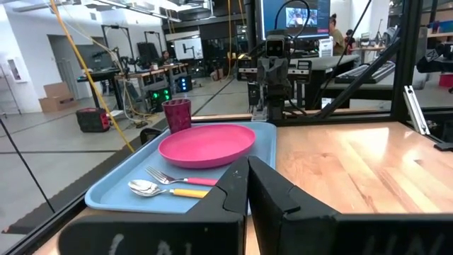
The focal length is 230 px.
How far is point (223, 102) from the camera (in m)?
4.76
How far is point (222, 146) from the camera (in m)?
0.62
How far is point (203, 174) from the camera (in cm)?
49.8
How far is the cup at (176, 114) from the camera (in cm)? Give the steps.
Real size ≈ 7.5 cm
Opposite edges: (166, 118), (190, 110)
Size in the image = √((190 − 166)² + (118 − 110)²) = 25 px
Distance = focal length × real size / size in the image = 230 × 7.5 / 25 = 69.0 cm
